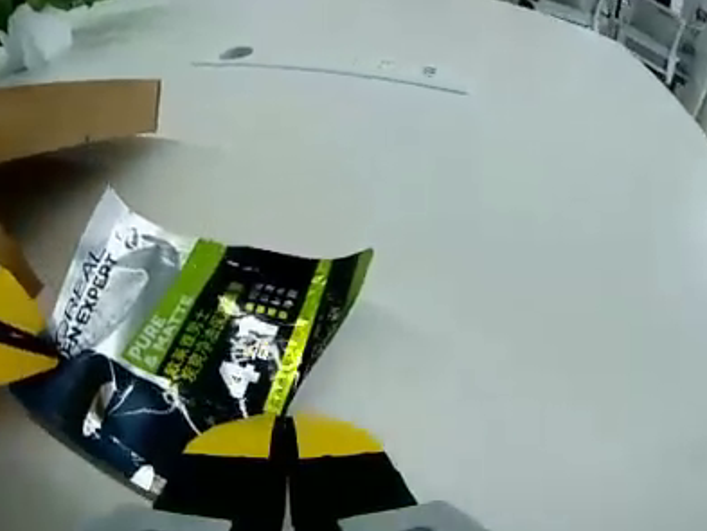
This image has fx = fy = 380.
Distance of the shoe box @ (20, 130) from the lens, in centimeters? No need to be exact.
around 12 centimeters

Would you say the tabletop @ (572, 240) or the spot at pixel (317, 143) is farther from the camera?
the spot at pixel (317, 143)

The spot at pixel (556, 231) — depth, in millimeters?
around 210 millimeters

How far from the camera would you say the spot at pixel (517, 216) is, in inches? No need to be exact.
around 8 inches

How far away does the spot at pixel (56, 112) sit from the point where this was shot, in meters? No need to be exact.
around 0.14 meters

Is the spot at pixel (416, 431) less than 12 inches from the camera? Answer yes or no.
yes

